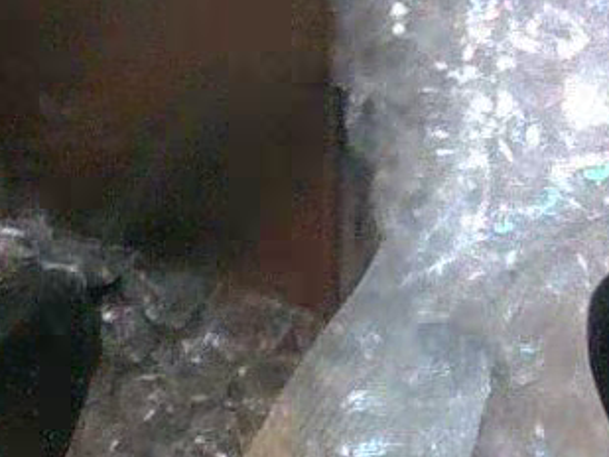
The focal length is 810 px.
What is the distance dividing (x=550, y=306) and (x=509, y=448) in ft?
0.077

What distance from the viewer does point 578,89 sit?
0.111m

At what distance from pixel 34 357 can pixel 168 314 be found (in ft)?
0.112

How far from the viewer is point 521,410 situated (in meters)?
0.118

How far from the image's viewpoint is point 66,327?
9.0 centimetres

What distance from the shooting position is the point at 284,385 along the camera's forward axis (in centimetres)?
11.3

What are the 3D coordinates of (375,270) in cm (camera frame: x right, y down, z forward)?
(1.0, 0.6, 11.4)

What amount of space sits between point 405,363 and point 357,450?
1.4 cm

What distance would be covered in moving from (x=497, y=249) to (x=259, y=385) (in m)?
0.038

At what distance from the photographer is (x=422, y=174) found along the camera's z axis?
11.0 cm

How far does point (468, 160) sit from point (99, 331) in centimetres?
5.4

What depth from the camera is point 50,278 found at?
0.088 meters

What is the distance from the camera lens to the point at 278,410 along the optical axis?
110 mm

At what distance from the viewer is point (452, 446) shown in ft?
0.381

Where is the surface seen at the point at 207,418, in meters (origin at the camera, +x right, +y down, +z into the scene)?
(-0.014, 0.027, 0.115)

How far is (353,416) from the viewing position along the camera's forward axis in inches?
4.34

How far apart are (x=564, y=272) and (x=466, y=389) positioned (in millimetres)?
21

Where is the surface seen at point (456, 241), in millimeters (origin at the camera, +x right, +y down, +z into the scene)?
(20, 2, 107)
